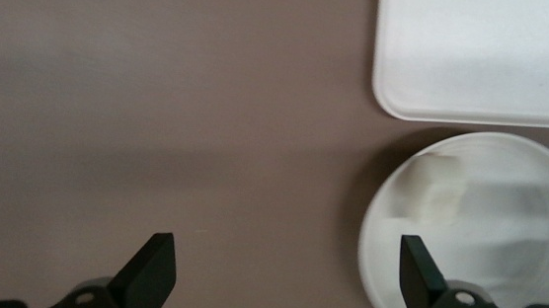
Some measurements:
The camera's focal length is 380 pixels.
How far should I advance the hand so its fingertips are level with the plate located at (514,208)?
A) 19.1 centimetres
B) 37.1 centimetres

A

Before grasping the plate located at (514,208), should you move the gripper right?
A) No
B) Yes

B

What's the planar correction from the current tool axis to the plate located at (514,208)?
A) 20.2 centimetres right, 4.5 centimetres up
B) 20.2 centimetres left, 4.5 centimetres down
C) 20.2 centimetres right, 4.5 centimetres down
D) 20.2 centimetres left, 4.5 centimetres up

C

